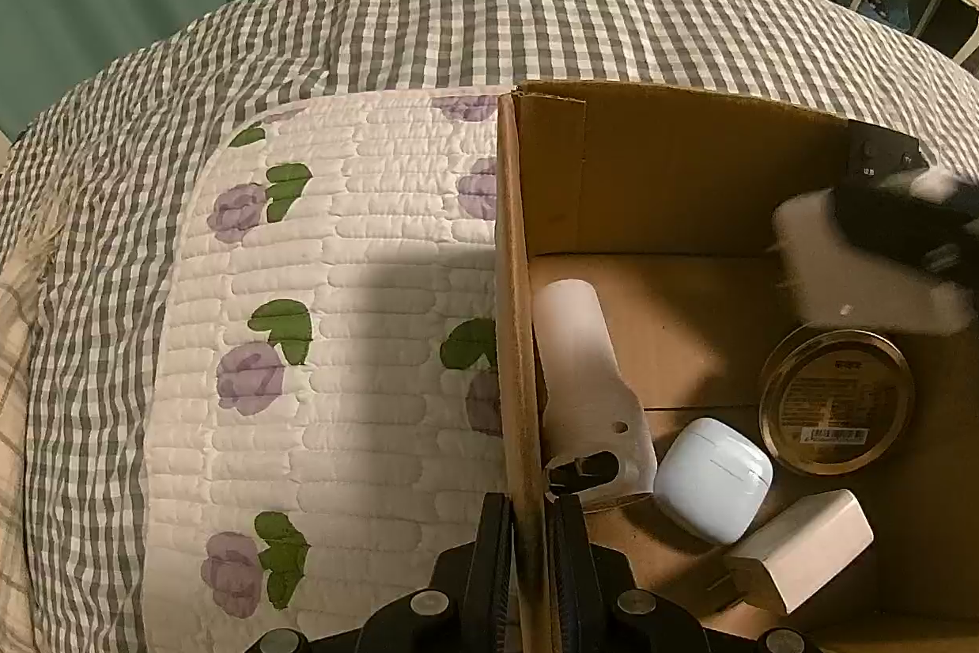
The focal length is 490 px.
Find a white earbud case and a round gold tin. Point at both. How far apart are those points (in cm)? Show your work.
White earbud case: pixel (715, 479), depth ~ 17.6 cm
Round gold tin: pixel (837, 400), depth ~ 18.8 cm
Gap across the image ~ 7.1 cm
Depth gap = 18.8 - 17.6 = 1.2 cm
Total distance = sqrt(gap across the image**2 + depth gap**2) = sqrt(7.1**2 + 1.2**2) = 7.2 cm
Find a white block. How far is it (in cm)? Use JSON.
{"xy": [802, 550], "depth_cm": 15.8}
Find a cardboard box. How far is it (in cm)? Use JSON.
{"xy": [675, 178], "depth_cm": 18.8}
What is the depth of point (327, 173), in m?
0.247
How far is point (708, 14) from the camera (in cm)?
31.2
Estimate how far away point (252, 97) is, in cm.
27.3
